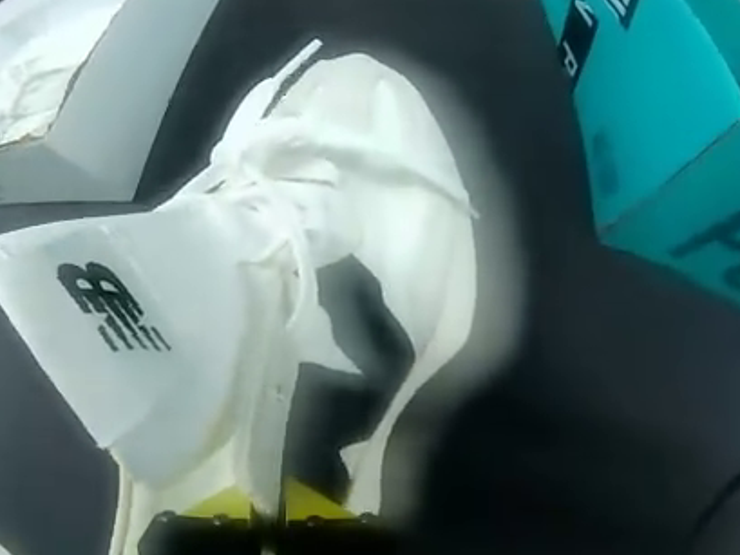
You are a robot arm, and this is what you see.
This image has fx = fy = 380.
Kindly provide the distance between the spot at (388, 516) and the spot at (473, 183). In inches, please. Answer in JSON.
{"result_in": 8.2}

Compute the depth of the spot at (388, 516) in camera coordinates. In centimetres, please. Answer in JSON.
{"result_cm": 19.0}

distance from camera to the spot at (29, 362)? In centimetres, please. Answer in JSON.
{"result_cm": 21.3}

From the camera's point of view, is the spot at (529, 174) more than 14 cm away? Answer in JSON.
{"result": true}

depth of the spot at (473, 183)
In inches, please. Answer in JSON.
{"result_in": 9.3}

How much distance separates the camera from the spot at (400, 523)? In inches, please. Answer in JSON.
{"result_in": 7.5}

